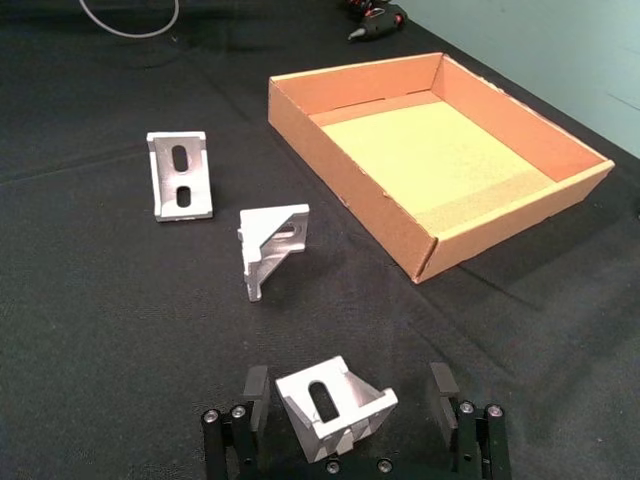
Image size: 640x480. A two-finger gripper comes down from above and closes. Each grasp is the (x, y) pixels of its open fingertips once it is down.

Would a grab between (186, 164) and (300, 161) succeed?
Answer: No

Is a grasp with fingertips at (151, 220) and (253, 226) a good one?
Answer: No

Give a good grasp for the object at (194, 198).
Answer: [[136, 184], [225, 179]]

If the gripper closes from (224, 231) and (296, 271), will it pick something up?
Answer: Yes

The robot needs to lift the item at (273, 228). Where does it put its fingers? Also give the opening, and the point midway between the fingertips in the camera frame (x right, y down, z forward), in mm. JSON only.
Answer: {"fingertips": [[229, 233], [291, 269]], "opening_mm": 45, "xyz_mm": [-36, 6, 236]}

